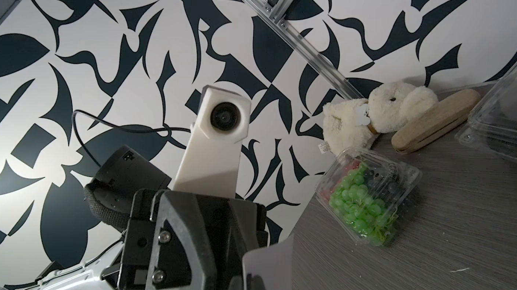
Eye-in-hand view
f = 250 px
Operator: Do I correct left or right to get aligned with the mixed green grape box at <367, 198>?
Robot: Right
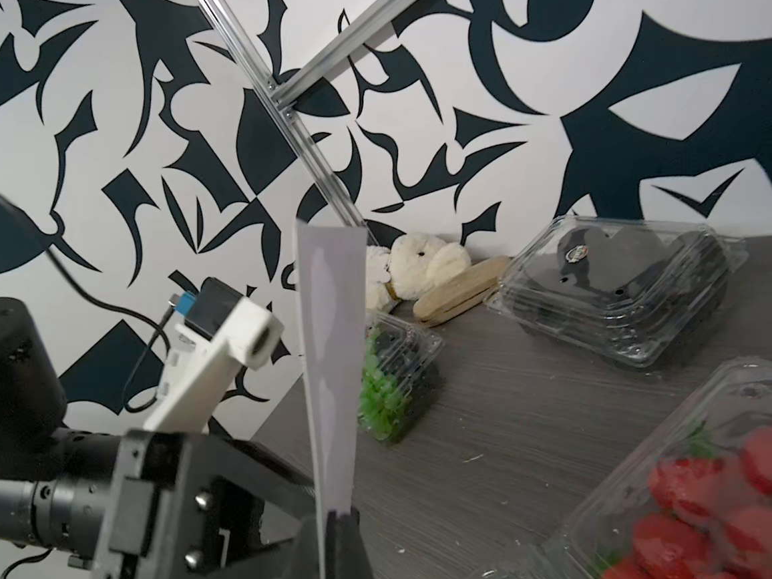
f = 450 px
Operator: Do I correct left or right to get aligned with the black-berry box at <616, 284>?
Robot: Right
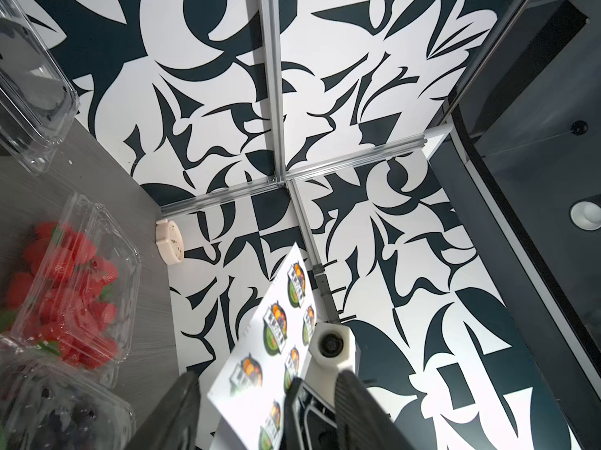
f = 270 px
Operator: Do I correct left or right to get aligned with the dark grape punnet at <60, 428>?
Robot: Left
